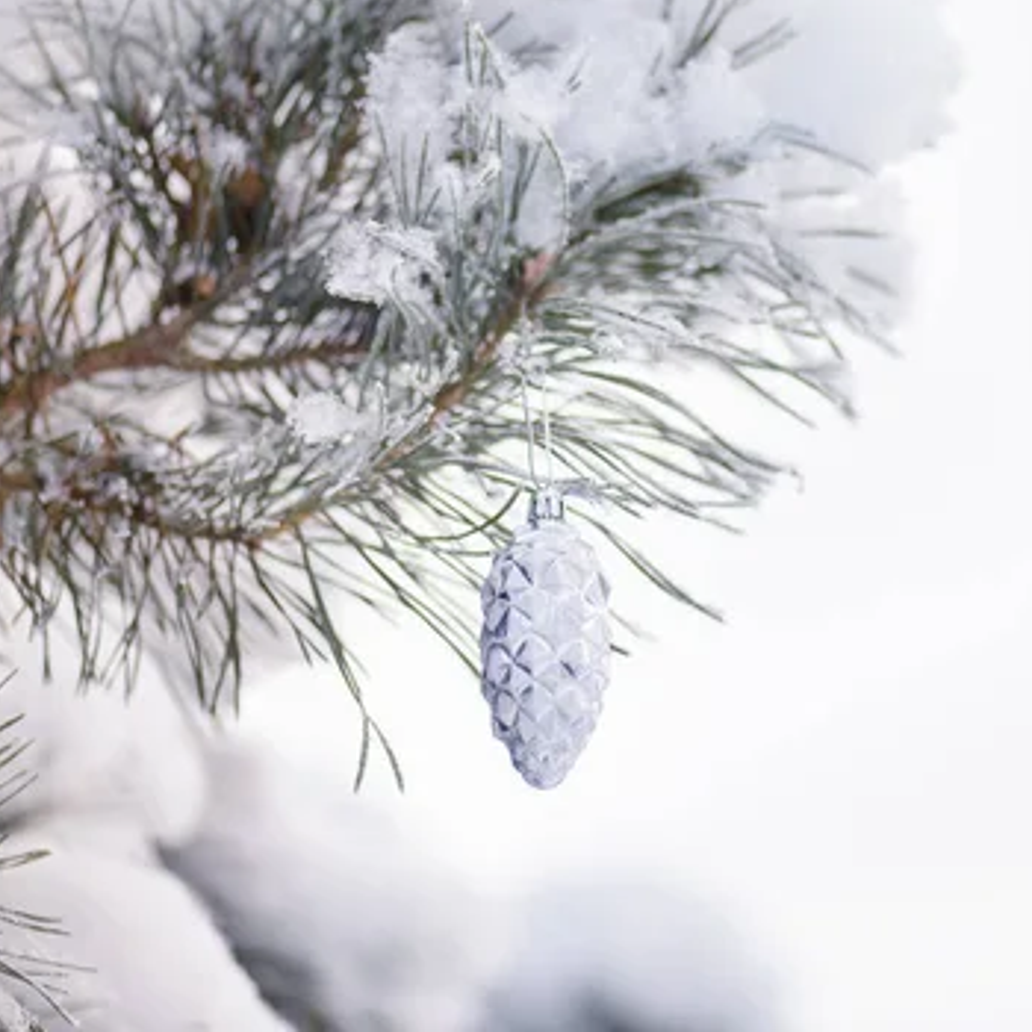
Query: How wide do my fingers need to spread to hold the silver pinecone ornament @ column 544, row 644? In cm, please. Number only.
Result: 3.8
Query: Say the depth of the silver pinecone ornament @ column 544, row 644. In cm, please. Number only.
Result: 60.0
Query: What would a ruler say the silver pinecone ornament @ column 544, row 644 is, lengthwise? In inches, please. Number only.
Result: 3.5
